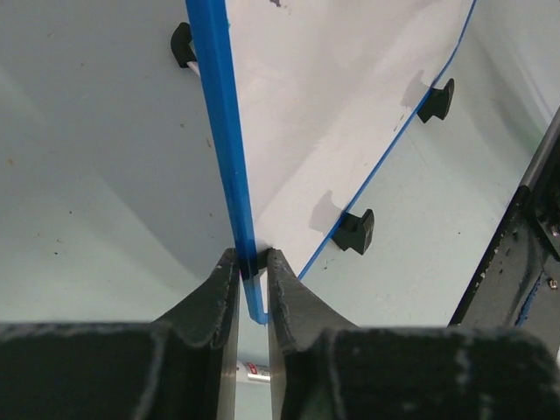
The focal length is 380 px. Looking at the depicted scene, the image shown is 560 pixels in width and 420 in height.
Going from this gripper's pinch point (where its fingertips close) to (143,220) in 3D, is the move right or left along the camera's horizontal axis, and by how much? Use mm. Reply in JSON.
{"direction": "left", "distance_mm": 61}

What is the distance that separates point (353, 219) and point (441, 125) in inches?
6.39

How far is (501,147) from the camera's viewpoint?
0.391m

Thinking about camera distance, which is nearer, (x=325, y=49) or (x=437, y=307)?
(x=325, y=49)

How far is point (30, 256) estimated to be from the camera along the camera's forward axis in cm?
16.0

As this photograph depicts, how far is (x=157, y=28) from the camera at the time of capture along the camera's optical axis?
0.707ft

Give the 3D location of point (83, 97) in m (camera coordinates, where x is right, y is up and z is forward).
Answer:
(-0.100, 0.057, 0.186)

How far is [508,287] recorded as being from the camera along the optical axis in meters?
0.344

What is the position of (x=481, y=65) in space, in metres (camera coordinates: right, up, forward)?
(0.210, 0.152, 0.403)

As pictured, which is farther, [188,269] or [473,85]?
[473,85]

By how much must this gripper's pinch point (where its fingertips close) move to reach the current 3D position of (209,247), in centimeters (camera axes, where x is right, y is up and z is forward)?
(-2.9, -0.1, 5.7)

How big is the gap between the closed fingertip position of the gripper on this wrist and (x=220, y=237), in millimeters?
67

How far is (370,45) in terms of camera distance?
0.156 metres

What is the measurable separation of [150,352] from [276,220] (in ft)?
0.377

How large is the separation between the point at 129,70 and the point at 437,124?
10.25 inches

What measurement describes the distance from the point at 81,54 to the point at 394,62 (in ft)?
0.533

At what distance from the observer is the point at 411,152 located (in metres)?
0.313

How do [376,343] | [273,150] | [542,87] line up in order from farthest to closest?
[542,87], [273,150], [376,343]

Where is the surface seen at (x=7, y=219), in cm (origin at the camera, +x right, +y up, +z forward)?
(-12.1, -0.4, 15.9)

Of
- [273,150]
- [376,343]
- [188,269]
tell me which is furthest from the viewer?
[188,269]

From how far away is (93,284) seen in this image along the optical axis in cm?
17.2

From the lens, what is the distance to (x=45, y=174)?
0.170 meters

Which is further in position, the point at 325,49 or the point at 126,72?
the point at 126,72

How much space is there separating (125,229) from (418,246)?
0.707 ft

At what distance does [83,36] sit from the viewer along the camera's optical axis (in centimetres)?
19.2

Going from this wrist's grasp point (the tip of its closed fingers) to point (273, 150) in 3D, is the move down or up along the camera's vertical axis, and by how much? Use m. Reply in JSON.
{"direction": "up", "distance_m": 0.038}

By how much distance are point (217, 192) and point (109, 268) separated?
0.071 m
